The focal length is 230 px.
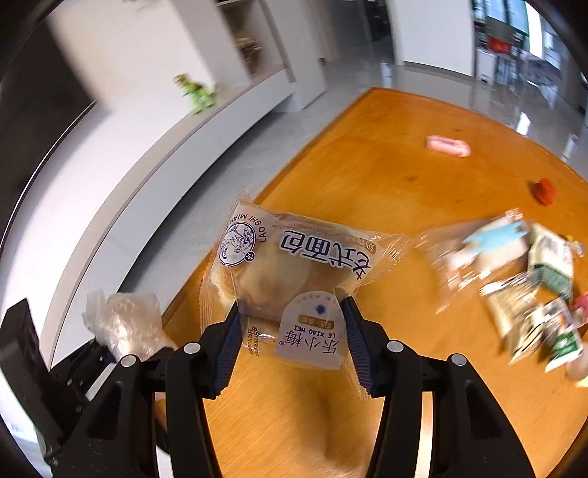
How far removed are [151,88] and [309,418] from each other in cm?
131.8

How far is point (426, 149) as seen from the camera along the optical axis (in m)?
0.29

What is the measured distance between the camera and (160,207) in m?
0.83

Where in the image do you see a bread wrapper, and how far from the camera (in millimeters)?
(290, 265), 117 millimeters

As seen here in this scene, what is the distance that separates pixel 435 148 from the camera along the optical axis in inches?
11.17

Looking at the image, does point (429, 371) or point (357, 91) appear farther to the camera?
point (357, 91)

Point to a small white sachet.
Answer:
[561,332]

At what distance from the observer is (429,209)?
24.3 cm

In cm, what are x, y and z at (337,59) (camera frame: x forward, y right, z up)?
(195.8, 52.2, 224.2)

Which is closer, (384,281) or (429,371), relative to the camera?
(429,371)

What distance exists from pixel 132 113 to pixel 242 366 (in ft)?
3.84

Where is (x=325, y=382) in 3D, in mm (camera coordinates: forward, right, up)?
(185, 29, -126)

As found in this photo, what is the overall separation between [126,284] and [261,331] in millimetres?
1263

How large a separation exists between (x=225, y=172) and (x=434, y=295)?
1.21 meters

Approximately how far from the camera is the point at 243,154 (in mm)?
1224

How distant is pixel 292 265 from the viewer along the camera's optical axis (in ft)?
0.39

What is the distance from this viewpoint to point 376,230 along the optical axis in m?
0.25

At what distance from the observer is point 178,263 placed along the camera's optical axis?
93.8 cm

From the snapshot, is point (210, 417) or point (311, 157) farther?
point (311, 157)
